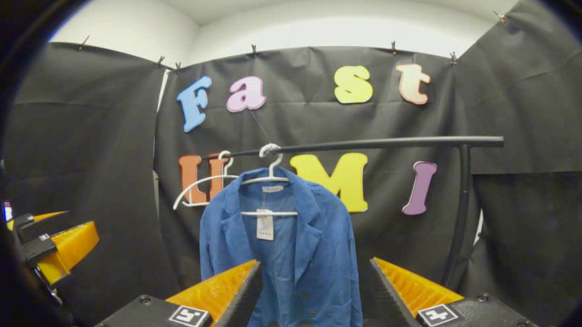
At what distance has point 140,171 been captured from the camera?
946mm

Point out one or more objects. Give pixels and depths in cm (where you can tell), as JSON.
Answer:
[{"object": "black rail", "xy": [378, 144], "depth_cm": 34.8}, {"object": "white hanger", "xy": [271, 177]}]

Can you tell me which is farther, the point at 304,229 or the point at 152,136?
the point at 152,136

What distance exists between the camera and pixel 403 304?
0.07 m

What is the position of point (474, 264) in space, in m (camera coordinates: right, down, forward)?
(1.008, 0.611, 0.698)

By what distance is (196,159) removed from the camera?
1.05 meters

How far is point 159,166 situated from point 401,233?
136.3 cm

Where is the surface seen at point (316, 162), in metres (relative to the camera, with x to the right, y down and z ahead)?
(0.115, -0.006, 0.944)

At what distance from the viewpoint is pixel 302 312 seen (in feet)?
1.78

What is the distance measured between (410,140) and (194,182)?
1.03 m

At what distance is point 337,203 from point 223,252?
0.33 metres

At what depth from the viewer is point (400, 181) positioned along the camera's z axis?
0.88 metres

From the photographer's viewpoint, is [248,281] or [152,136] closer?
[248,281]

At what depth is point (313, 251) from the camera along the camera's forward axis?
468 mm

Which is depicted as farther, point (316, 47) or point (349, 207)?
point (316, 47)

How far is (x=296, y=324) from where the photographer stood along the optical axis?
54.7cm

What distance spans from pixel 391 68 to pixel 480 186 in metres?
0.86

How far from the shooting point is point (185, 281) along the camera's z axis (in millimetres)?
980
